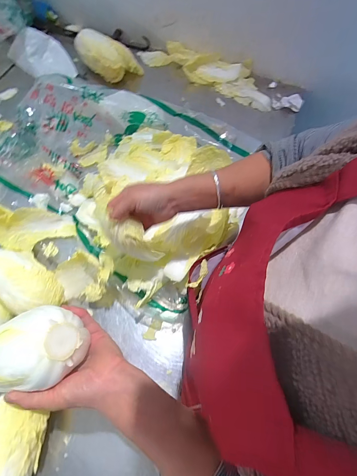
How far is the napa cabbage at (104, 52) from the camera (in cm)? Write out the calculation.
Edge pixels: (79, 31), (141, 75)
Actual size ≈ 23.4 cm
Apparent size = √((141 - 79)² + (75 - 31)²) = 76 px
Focal length ≈ 260 px
Depth = focal length × actual size / apparent size = 260 × 23.4 / 76 = 80.1 cm
